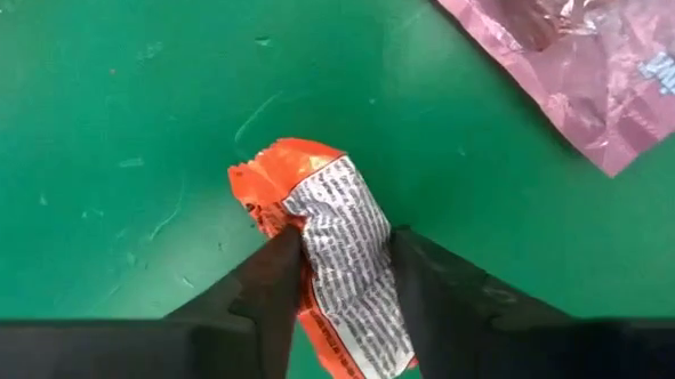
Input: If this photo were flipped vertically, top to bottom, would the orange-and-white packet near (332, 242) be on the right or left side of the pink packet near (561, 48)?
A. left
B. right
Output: A
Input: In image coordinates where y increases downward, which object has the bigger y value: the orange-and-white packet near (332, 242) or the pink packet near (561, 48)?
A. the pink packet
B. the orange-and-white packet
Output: B
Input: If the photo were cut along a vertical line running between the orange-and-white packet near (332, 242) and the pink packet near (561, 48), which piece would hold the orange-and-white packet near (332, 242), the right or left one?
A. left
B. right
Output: A
